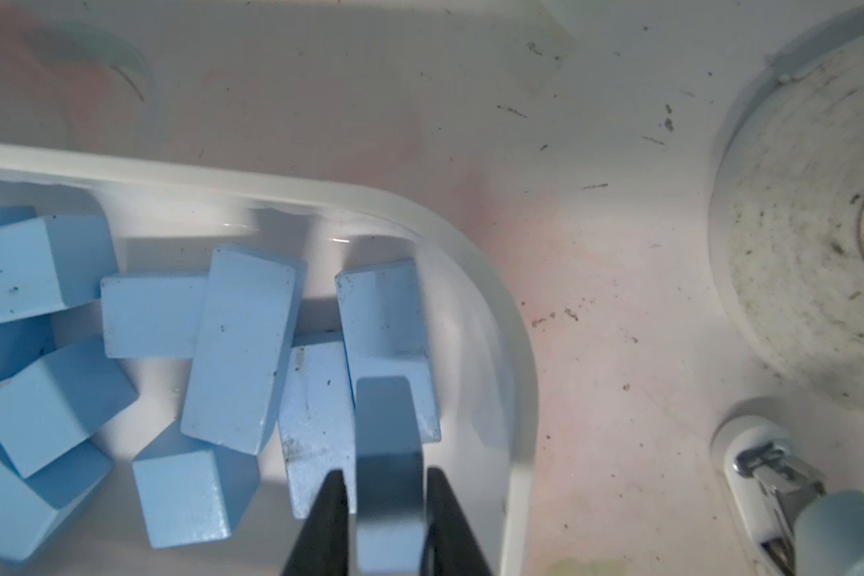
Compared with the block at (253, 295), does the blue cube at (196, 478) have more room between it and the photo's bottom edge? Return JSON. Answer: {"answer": "no"}
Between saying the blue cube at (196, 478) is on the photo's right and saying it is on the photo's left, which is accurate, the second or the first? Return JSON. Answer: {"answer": "the second"}
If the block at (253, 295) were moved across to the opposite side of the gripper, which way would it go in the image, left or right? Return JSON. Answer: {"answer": "right"}
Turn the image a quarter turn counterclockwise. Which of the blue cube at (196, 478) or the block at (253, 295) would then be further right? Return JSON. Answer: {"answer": "the blue cube"}
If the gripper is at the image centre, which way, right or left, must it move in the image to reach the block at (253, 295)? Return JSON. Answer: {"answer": "left"}
